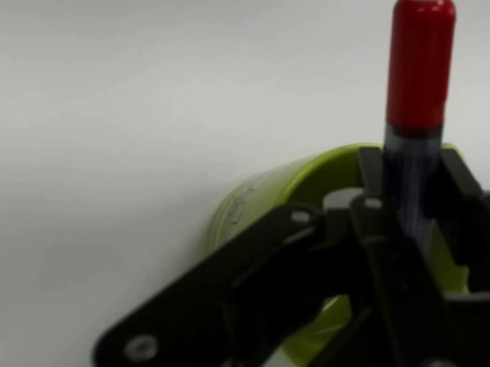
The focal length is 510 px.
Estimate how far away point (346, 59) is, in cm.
29.7
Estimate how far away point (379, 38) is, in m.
0.308
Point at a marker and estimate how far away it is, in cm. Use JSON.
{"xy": [422, 30], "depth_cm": 13.8}
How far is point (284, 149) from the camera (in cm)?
27.2
